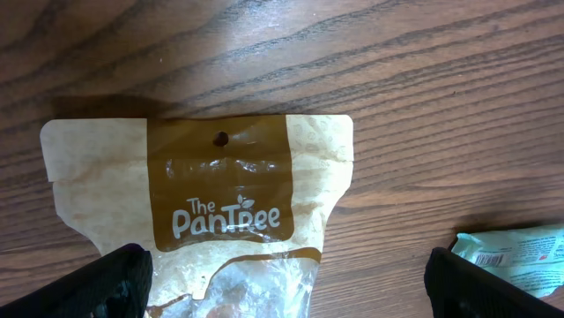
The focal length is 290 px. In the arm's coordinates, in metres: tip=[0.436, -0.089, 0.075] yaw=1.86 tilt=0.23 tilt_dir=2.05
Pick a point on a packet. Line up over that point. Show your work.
Packet: at (218, 190)
Where the gripper would land: (257, 185)
Error right in the image ~ -0.019 m
Error up in the image ~ 0.000 m
Image right, in the arm's axes = (cos(yaw), sin(yaw)) = (cos(1.86), sin(1.86)) = (-0.285, 0.958)
Image up, in the arm's axes = (-sin(yaw), cos(yaw)) = (-0.958, -0.285)
Move = error right * image right + error up * image up = -0.019 * (-0.285, 0.958) + 0.000 * (-0.958, -0.285) = (0.005, -0.018) m
New position = tip + move = (0.436, -0.089) + (0.005, -0.018) = (0.441, -0.107) m
Distance to move = sqrt(0.005**2 + (-0.018)**2) = 0.019 m
Lined up before moving (within 0.02 m)? 0.019 < 0.02, so yes
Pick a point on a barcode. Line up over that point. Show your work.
Barcode: at (486, 260)
Where the gripper would land: (257, 185)
Error right in the image ~ 0.189 m
Error up in the image ~ -0.097 m
Image right, in the arm's axes = (cos(yaw), sin(yaw)) = (cos(1.86), sin(1.86)) = (-0.285, 0.958)
Image up, in the arm's axes = (-sin(yaw), cos(yaw)) = (-0.958, -0.285)
Move = error right * image right + error up * image up = 0.189 * (-0.285, 0.958) + (-0.097) * (-0.958, -0.285) = (0.039, 0.209) m
New position = tip + move = (0.436, -0.089) + (0.039, 0.209) = (0.475, 0.120) m
Distance to move = sqrt(0.039**2 + 0.209**2) = 0.213 m
Lined up before moving (within 0.02 m)? 0.213 >= 0.02, so no
